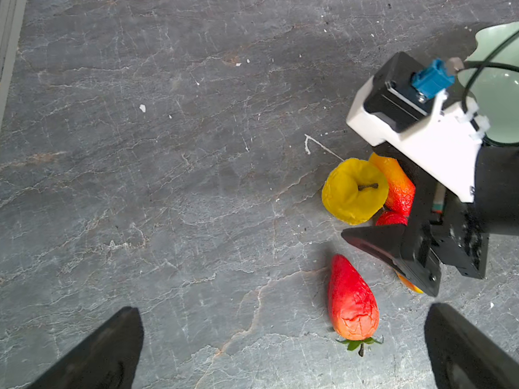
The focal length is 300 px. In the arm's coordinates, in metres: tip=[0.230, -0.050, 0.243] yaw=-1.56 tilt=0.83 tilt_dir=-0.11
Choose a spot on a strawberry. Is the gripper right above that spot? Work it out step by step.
Strawberry: at (351, 302)
Where the gripper would land: (256, 294)
Offset right in the picture ≈ 0.088 m
Offset up in the picture ≈ -0.005 m
Picture right, in the arm's axes = (cos(yaw), sin(yaw)) = (cos(-1.56), sin(-1.56)) = (0.011, -1.000)
Picture up, in the arm's axes = (-sin(yaw), cos(yaw)) = (1.000, 0.011)
Move = offset right * picture right + offset up * picture up = 0.088 * (0.011, -1.000) + (-0.005) * (1.000, 0.011) = (-0.004, -0.088) m
Goal = tip + move = (0.230, -0.050) + (-0.004, -0.088) = (0.226, -0.138) m
Distance to move = sqrt((-0.004)^2 + (-0.088)^2) = 0.088 m
Lined up (within 0.02 m)? 0.088 >= 0.02, so no
